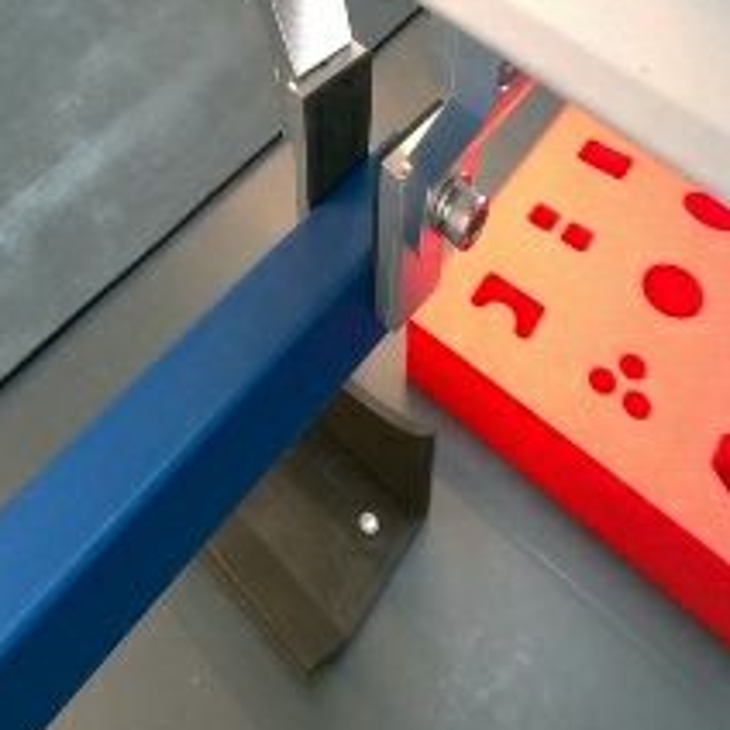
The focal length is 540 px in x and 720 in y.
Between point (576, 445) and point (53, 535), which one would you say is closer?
point (53, 535)

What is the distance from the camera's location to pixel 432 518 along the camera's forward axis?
0.332 metres

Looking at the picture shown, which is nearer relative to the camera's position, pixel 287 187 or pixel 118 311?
pixel 118 311

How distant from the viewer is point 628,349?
321 millimetres

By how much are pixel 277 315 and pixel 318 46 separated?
0.054 metres

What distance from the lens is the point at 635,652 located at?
29.2 cm

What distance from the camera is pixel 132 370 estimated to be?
0.394 m

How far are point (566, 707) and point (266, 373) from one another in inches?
9.38

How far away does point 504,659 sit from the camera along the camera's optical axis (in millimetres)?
293

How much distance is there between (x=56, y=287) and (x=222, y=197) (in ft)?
0.489

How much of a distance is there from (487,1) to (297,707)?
0.281 meters

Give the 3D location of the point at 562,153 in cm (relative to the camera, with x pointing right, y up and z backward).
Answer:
(14.8, 11.9, -40.7)

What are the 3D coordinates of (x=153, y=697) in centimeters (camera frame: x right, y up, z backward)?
(-11.7, -13.8, -29.0)

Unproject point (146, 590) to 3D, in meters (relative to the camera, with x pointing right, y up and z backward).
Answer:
(-0.050, -0.039, -0.121)

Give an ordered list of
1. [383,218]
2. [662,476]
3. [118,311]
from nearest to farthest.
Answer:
[383,218] < [662,476] < [118,311]

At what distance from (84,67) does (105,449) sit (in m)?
0.404

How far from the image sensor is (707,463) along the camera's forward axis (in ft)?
0.939

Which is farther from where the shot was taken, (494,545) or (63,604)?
(494,545)

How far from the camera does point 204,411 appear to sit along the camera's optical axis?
0.402ft

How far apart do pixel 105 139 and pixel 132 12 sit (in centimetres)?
9.1

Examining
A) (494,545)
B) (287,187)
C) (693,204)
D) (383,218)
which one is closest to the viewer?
(383,218)

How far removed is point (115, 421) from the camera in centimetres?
12.1

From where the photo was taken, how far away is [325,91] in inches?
5.58
